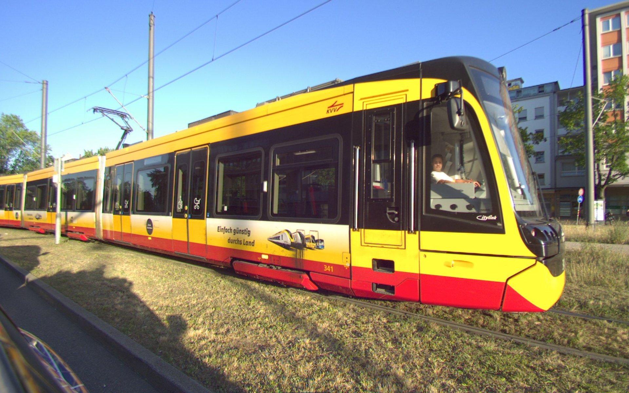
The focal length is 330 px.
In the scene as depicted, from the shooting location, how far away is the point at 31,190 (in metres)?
17.2

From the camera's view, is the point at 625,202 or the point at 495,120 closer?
the point at 495,120

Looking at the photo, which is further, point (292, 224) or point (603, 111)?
point (603, 111)

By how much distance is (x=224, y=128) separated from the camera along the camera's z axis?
663cm

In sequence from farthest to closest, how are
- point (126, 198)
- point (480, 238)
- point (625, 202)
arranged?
1. point (625, 202)
2. point (126, 198)
3. point (480, 238)

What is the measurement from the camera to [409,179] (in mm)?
4189

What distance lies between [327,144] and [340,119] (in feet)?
1.39

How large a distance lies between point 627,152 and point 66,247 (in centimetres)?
4723

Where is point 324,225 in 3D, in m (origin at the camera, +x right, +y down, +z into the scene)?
(0.22, 0.43, 4.74)

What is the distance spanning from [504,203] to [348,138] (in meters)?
2.12

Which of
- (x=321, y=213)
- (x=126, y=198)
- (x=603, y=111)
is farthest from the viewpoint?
(x=603, y=111)

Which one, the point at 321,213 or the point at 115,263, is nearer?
the point at 321,213

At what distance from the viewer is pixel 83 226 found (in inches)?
490

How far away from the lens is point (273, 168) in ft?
17.9

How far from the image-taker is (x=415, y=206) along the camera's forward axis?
13.3ft

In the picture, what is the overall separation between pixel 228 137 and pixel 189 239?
2.44 meters

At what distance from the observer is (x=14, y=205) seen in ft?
62.5

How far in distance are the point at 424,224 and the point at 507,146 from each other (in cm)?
242

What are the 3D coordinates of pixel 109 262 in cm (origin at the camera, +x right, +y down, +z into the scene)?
(-495, 161, 810)

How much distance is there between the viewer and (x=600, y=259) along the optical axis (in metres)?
7.98

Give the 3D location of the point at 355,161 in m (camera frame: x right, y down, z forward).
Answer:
(0.62, -0.44, 4.48)

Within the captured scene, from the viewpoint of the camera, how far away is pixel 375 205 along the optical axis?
14.1 ft

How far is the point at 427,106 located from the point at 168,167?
6560 mm
